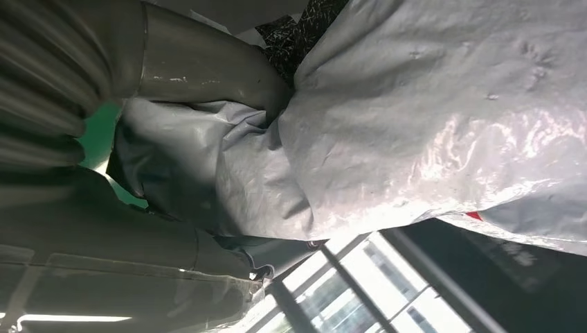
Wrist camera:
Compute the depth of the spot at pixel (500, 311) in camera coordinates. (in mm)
~296 millimeters

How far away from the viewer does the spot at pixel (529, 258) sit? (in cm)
~30.3 centimeters

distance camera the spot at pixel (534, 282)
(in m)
~0.295 meters

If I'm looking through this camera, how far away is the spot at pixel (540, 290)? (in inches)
~11.5 inches

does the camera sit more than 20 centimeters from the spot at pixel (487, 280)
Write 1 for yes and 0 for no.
1

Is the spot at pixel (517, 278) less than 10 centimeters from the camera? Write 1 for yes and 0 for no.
0

